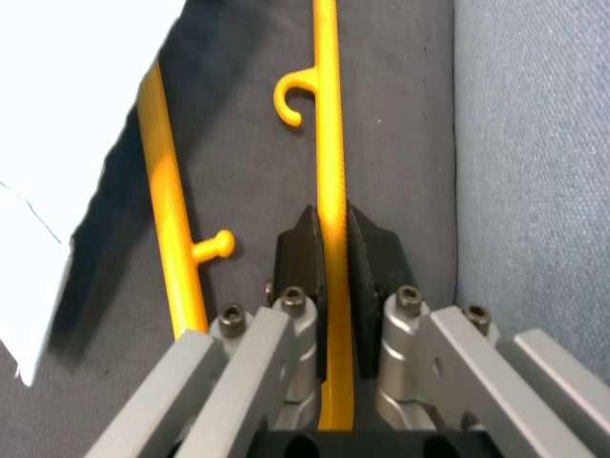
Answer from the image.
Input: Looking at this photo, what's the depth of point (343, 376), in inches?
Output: 5in
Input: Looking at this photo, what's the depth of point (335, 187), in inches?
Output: 6in
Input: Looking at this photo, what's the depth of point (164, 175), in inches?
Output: 5in
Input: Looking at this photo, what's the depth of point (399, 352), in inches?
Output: 3in
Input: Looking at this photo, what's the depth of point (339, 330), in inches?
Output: 5in
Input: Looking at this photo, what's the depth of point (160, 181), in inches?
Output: 5in
